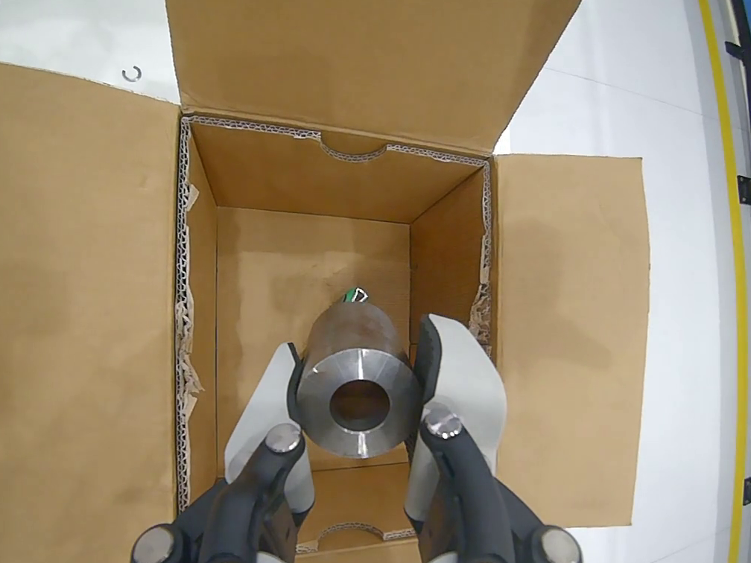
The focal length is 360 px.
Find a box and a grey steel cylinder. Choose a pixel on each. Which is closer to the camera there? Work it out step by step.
Box: at (118, 257), depth: about 20.7 cm
Grey steel cylinder: at (359, 394), depth: about 10.8 cm
Comparison: 10.8 < 20.7
Closer: grey steel cylinder
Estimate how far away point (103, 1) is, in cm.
35.0
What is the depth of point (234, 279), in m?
0.380
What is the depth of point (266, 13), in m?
0.186
